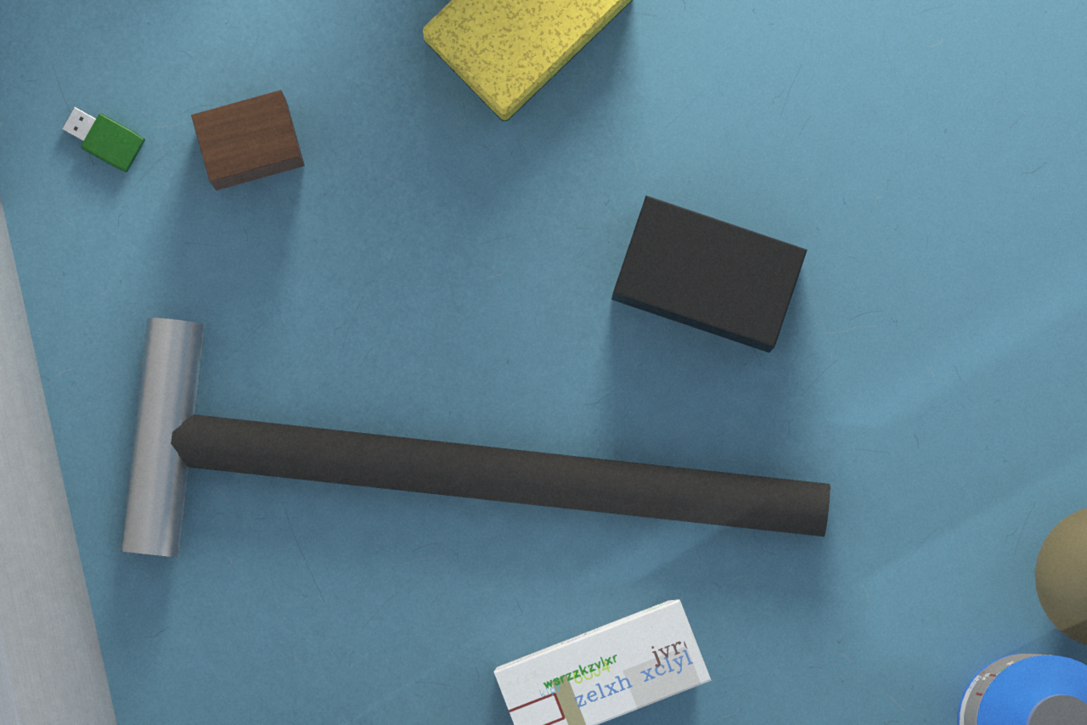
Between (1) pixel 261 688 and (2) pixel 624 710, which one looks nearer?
(2) pixel 624 710

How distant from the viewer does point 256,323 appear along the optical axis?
2.239 metres

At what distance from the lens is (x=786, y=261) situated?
2187mm

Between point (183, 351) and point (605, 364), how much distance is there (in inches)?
7.83

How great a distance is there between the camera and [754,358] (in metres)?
2.239

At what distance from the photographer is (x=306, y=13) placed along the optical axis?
7.372 ft

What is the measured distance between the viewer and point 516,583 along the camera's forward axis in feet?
7.326

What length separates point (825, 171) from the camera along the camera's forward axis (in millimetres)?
2244

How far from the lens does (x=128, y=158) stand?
223.4cm

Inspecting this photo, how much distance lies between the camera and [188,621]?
2.232 m

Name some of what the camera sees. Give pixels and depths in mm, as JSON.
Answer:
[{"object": "hammer", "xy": [410, 464], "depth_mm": 2210}, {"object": "box", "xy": [708, 274], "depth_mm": 2186}]

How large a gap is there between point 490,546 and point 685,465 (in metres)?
0.100

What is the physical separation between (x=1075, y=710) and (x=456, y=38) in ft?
1.417

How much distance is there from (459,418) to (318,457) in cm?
7.3

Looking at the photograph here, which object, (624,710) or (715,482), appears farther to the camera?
(715,482)

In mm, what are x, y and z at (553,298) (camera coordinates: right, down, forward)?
(5, -30, 2240)

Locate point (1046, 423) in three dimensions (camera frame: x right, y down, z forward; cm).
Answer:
(23.7, 2.9, 223.7)
